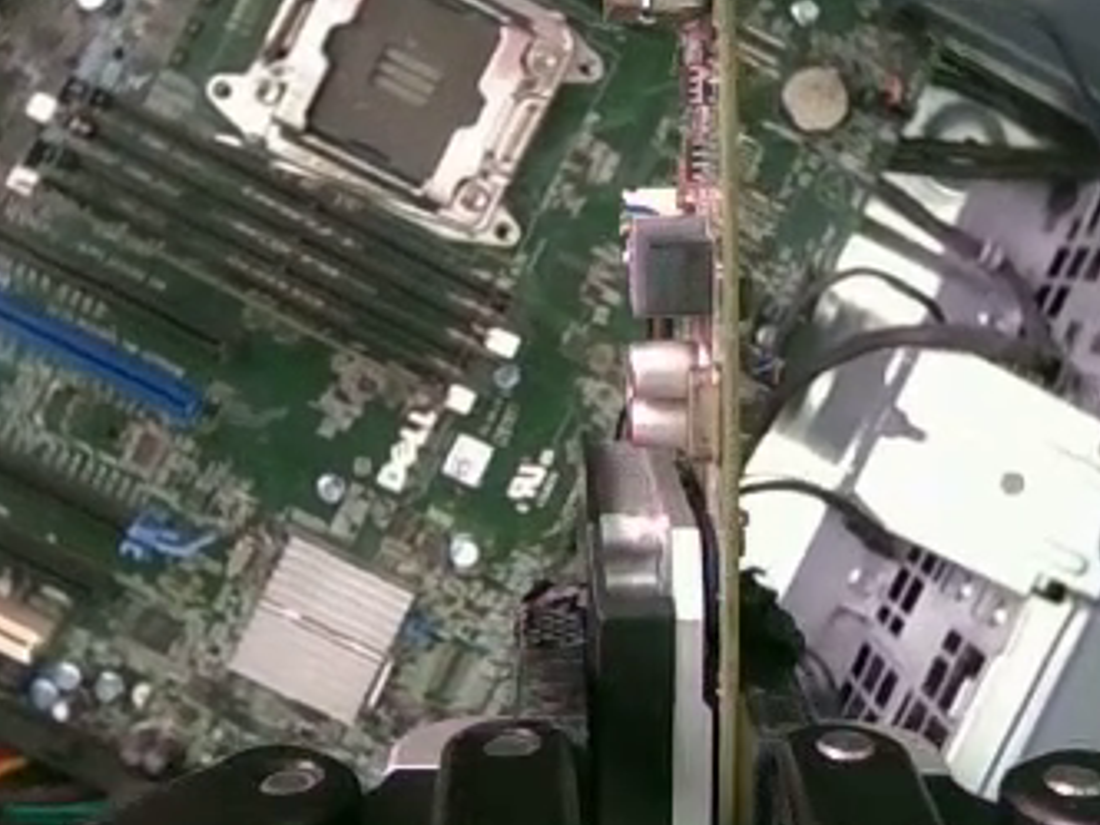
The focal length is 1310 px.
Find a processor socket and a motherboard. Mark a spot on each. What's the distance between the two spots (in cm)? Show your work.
Processor socket: pixel (405, 81), depth ~ 39.1 cm
Motherboard: pixel (170, 369), depth ~ 38.9 cm
Gap in the image plane ~ 11.1 cm
Depth gap = 39.1 - 38.9 = 0.2 cm
Straight-line distance = sqrt(gap in the image plane**2 + depth gap**2) = sqrt(11.1**2 + 0.2**2) = 11.1 cm
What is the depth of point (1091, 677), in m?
0.327
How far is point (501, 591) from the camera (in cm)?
39.7
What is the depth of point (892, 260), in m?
0.415
